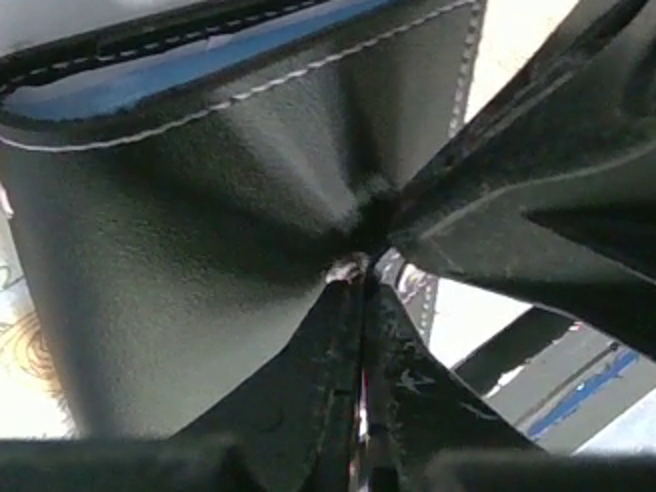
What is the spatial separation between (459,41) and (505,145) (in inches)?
1.47

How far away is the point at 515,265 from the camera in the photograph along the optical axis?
126 millimetres

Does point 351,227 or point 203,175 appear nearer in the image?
point 203,175

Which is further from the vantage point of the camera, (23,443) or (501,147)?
(501,147)

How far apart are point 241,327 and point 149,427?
0.084 ft

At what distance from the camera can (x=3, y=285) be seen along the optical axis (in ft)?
0.452

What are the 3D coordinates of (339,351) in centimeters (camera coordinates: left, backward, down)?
(-0.2, -10.8, 1.3)

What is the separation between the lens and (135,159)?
4.19 inches

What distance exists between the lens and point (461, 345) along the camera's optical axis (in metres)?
0.247

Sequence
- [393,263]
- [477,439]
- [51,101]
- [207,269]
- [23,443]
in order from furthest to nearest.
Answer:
[393,263]
[207,269]
[51,101]
[477,439]
[23,443]

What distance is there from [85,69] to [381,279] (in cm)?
6.5

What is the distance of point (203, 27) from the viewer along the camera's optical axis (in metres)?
0.118

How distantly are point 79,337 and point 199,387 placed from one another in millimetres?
27

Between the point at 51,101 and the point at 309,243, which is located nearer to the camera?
the point at 51,101

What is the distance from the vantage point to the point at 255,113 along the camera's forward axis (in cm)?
11.2

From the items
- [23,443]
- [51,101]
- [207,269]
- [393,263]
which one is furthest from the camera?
[393,263]

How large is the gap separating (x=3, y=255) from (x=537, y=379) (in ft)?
0.693

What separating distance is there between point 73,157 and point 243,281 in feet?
0.131

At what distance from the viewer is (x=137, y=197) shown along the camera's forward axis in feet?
0.365

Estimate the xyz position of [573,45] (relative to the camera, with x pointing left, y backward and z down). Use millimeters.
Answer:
(-28, -94, -23)

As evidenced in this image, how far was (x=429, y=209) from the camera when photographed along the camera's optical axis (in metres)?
0.122

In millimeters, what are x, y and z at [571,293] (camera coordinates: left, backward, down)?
(-35, -124, 7)

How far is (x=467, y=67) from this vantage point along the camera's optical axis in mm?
139
